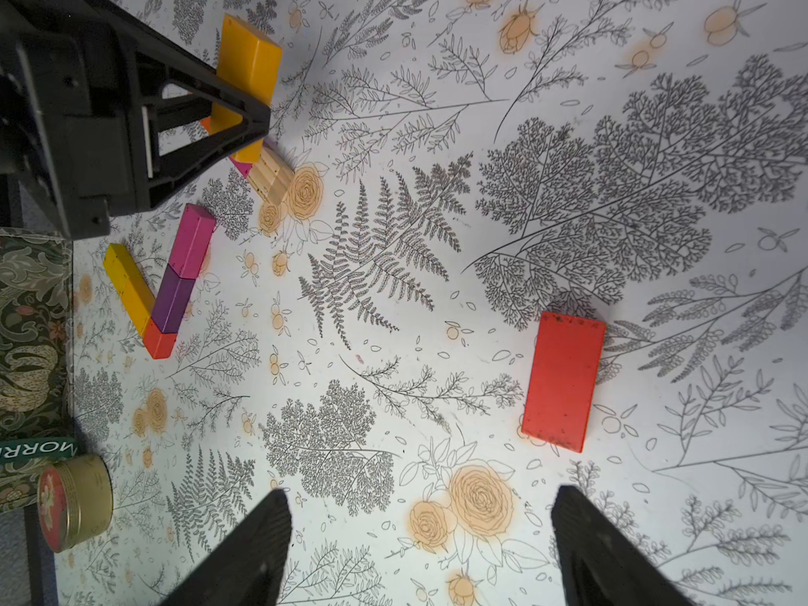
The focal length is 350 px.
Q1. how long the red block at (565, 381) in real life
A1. 6.0 cm

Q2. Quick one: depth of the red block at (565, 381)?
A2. 16.8 cm

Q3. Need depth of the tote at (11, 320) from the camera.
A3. 43.1 cm

